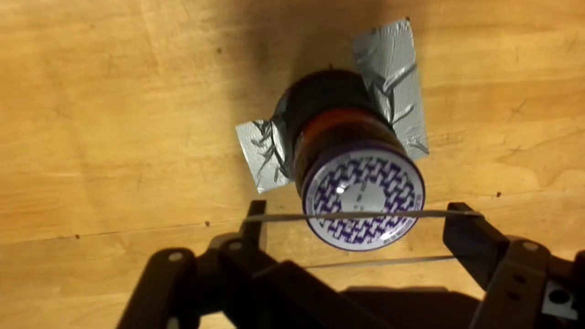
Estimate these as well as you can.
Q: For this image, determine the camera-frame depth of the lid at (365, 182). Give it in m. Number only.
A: 0.171
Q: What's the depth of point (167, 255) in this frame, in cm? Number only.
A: 10.6
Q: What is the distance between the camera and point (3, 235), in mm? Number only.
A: 335
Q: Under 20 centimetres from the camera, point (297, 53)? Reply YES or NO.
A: NO
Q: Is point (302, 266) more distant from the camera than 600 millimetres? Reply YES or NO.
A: NO
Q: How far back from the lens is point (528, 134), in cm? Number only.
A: 31.0
